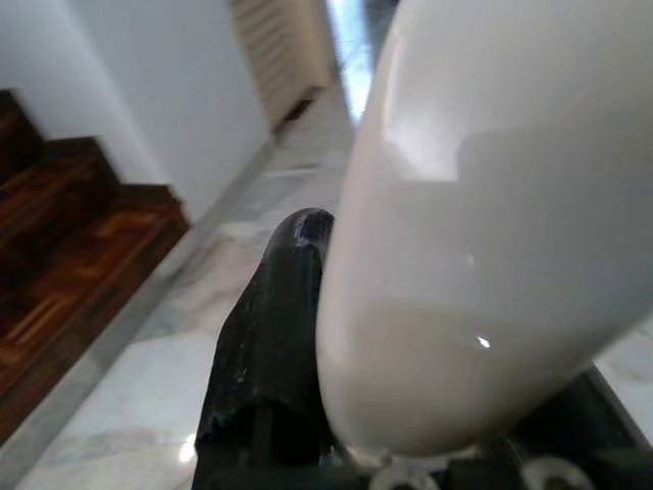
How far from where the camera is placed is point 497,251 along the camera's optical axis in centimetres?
6.5

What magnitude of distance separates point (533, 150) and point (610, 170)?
1.0cm

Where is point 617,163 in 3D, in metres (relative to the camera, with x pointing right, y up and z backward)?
(0.039, 0.010, -0.055)

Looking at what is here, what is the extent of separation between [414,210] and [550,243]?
0.021m

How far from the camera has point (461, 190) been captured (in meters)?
0.065

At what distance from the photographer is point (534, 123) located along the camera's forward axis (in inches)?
2.33

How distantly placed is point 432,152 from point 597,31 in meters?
0.026

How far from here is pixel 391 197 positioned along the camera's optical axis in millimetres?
72

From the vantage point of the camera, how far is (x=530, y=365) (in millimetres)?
69

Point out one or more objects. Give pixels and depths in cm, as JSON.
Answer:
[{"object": "white grip", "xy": [480, 224], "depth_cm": 6.5}]

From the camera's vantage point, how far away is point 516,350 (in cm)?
6.8

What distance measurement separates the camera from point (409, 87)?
0.225 feet

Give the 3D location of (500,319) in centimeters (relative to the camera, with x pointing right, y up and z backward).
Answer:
(2.8, -1.3, -6.7)

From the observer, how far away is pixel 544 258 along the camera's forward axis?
6.3 cm

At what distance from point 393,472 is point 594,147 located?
5.7cm
